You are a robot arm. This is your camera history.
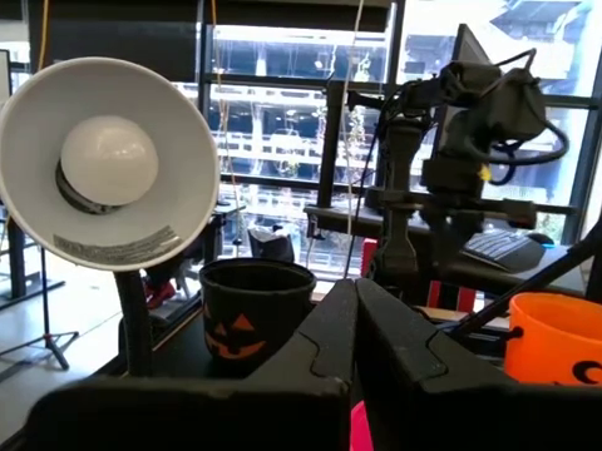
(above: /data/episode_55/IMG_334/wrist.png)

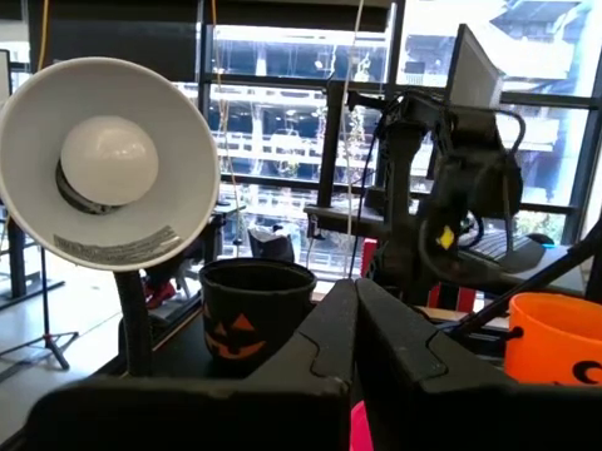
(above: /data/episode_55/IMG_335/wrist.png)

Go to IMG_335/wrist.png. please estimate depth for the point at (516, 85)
About 301.2 cm.
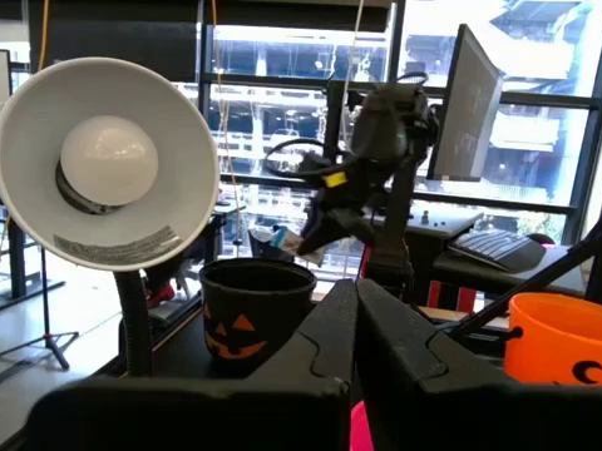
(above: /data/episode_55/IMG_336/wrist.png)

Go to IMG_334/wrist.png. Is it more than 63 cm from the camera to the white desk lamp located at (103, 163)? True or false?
False
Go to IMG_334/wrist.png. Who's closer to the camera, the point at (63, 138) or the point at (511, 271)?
That's the point at (63, 138).
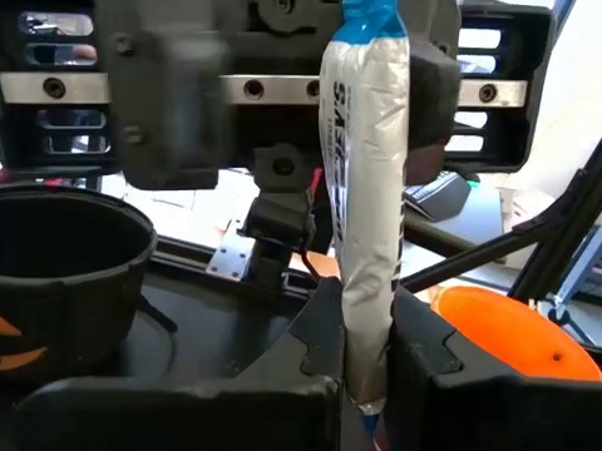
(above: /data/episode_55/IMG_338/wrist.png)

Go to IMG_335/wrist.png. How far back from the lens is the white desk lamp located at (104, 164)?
25.7 cm from the camera.
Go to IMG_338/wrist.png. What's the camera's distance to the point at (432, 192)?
Looks like 100.3 cm.
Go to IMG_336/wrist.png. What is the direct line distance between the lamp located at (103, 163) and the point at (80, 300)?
approx 302.1 cm
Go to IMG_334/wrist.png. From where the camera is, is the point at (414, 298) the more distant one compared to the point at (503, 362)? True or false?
True
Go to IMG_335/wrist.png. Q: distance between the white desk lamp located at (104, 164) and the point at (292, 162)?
It comes to 313.0 cm.
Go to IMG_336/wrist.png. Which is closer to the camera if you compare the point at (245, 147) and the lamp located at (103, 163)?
The lamp located at (103, 163) is in front.
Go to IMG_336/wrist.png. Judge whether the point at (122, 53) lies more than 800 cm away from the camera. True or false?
False
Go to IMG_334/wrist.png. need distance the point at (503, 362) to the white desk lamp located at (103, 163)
My estimate is 66.5 cm.
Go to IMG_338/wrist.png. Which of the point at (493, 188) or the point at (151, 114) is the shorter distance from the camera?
Closer: the point at (151, 114)
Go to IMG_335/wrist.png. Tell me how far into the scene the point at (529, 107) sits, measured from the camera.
About 302.9 cm.
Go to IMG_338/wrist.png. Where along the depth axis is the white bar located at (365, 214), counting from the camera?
Approximately 7.6 cm.
